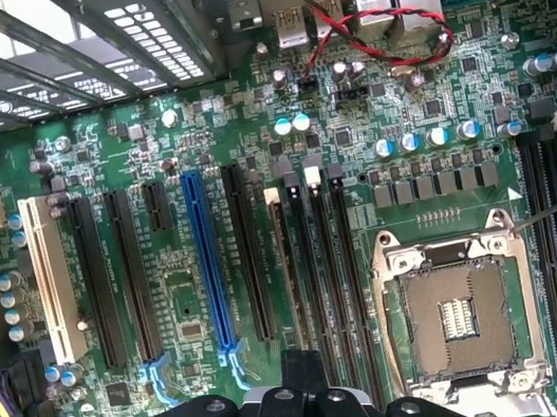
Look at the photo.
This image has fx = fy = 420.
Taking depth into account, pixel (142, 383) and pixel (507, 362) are 0.191 metres apart.
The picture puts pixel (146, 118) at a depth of 0.212 metres.
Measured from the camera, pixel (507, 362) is 0.212 metres away.
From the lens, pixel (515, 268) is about 0.210 metres away.
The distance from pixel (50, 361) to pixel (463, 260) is 0.222 metres.
